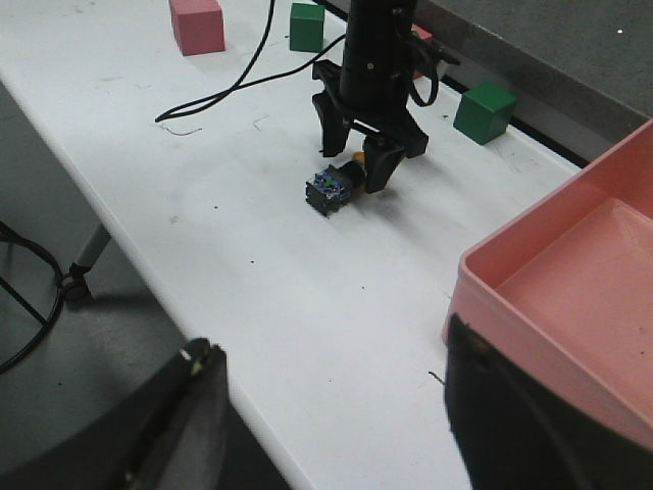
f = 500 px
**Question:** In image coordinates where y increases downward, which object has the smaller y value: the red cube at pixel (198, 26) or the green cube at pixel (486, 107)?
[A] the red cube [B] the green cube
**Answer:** A

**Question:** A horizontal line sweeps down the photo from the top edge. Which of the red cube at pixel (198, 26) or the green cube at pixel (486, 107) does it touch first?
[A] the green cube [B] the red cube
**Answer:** B

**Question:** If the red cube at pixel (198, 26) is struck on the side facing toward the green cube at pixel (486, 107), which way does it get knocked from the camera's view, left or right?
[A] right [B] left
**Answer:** B

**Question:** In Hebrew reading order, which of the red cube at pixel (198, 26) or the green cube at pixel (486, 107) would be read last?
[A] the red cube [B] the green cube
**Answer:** A

